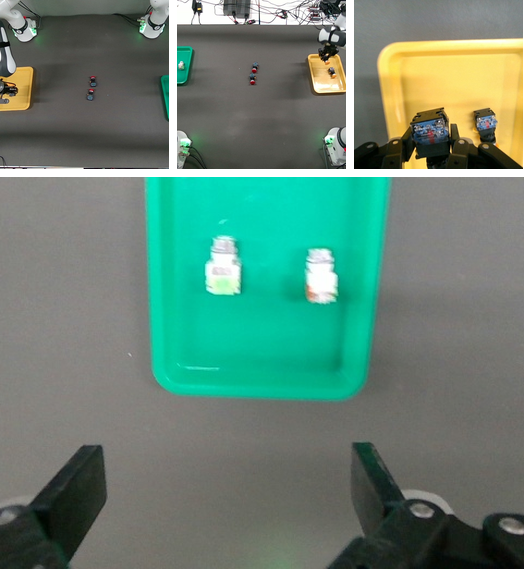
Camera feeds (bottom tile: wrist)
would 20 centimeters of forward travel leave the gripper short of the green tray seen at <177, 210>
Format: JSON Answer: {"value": true}
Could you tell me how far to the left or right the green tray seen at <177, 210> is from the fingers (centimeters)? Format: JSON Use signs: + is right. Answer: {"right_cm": -8.3}
